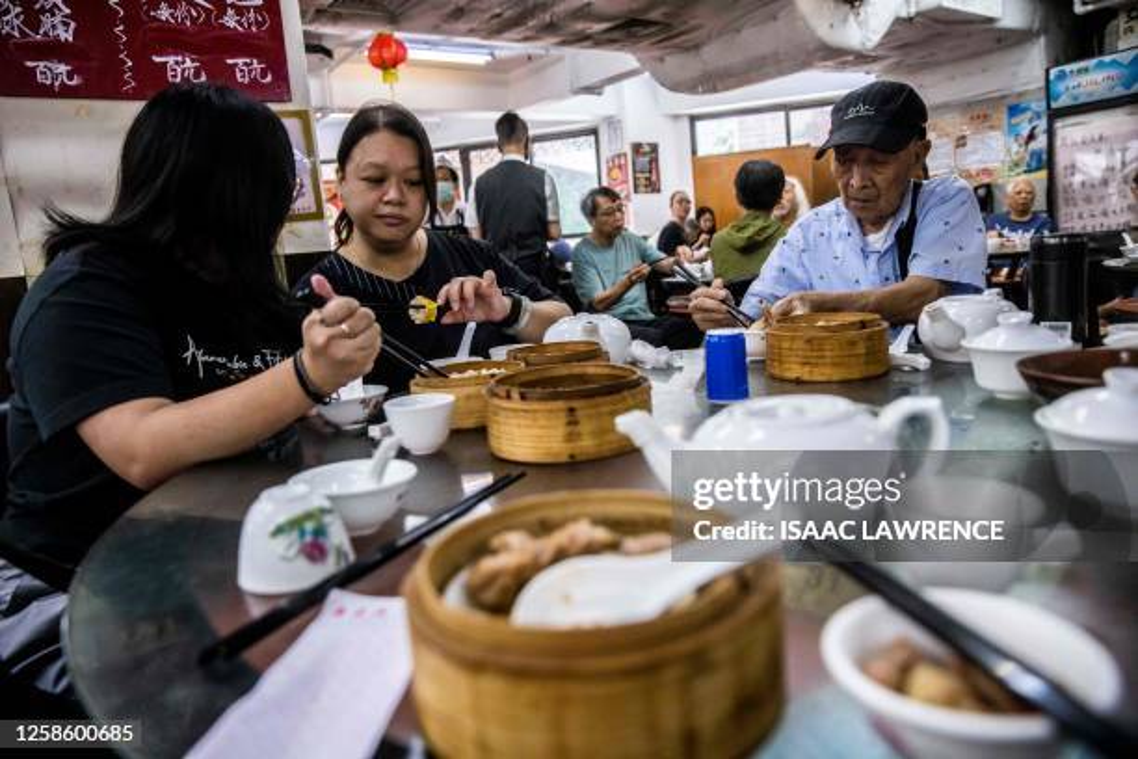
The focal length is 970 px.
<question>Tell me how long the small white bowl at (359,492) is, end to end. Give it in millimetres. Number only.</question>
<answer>90</answer>
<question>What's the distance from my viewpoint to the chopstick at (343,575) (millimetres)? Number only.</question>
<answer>650</answer>
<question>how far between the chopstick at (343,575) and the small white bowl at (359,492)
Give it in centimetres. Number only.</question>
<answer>8.8</answer>
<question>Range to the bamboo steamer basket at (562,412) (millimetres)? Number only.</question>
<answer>862</answer>
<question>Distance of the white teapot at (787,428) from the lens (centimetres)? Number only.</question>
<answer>65.3</answer>
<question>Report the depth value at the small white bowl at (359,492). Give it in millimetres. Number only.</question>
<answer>725</answer>
